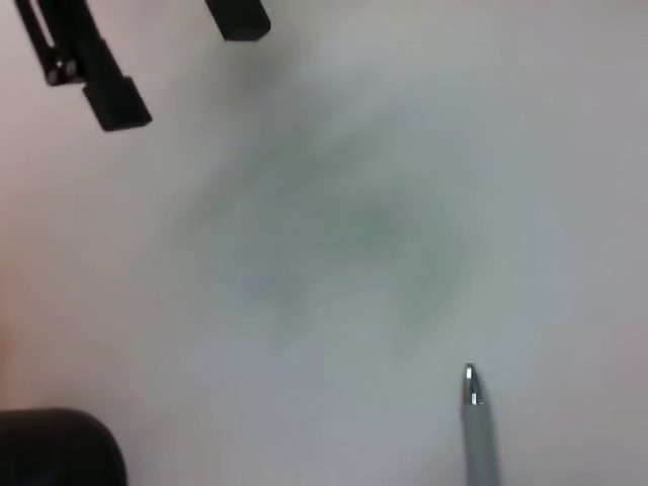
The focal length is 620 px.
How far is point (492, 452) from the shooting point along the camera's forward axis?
24.9 cm

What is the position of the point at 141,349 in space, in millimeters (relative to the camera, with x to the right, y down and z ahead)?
(-87, 52, 307)

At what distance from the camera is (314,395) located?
0.28 metres

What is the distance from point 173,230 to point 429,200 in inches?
5.14

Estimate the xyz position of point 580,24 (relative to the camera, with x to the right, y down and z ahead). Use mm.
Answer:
(119, -100, 281)

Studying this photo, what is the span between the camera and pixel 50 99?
0.36 m

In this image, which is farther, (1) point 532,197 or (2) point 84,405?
(2) point 84,405

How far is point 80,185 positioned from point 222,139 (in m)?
0.09

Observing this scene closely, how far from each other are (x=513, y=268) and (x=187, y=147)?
17.5cm

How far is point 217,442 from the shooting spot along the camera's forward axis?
0.933 feet

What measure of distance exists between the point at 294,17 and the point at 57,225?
0.17 meters

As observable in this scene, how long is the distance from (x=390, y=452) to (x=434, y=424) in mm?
22

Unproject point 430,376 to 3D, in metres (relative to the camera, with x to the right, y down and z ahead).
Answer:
(0.049, 0.056, 0.264)

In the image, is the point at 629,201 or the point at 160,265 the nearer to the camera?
the point at 629,201

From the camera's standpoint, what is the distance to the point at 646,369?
242mm

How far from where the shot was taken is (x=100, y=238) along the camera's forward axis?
32.8 centimetres

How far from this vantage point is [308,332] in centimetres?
28.4

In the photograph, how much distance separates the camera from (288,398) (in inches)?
11.02

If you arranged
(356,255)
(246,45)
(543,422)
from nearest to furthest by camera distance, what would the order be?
(543,422) → (356,255) → (246,45)

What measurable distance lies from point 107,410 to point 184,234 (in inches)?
3.70

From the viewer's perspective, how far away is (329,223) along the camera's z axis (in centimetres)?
29.3

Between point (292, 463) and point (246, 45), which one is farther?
point (246, 45)

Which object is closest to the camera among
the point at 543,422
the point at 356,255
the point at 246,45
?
the point at 543,422
